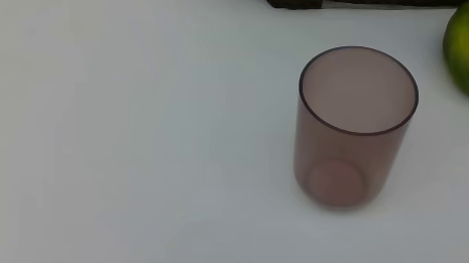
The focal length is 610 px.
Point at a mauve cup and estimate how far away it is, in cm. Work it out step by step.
Location: (358, 95)
Endpoints: (350, 207), (362, 47)
Size in pixels = sqrt((362 - 350)**2 + (207 - 47)**2) = 160 px
Real size ~ 10.4 cm
Distance = focal length * real size / size in pixels = 610 * 10.4 / 160 = 39.6 cm
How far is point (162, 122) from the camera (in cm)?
45.1
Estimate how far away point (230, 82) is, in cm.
47.8
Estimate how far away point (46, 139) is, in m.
0.44
